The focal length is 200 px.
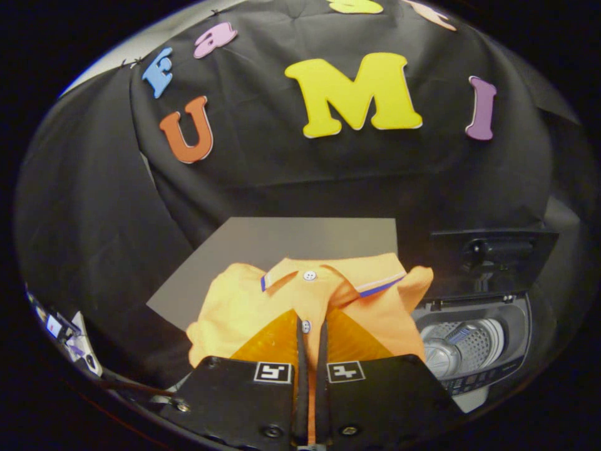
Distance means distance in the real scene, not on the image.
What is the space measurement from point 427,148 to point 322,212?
464 mm

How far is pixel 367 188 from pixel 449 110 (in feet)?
1.445

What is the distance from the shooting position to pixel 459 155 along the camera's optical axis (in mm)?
467

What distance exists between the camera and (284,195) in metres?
0.758

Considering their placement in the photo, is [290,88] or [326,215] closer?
[290,88]

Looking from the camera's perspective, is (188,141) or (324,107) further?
(188,141)

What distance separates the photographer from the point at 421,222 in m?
0.649

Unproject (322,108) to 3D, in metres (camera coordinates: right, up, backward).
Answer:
(0.058, 0.405, -0.509)

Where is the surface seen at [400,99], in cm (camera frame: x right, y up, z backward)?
(27.9, 42.5, -41.5)

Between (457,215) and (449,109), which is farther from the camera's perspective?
(457,215)

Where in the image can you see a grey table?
[258, 241]

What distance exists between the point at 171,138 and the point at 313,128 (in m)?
0.674

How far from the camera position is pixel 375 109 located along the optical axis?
465mm

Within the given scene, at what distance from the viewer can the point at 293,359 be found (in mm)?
77

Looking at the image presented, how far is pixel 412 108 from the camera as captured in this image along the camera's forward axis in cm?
42.3

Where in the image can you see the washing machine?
[474, 341]

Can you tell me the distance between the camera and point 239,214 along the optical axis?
0.887 meters

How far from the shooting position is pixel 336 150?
594 millimetres

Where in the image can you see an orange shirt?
[234, 307]

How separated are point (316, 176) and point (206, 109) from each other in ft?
1.792
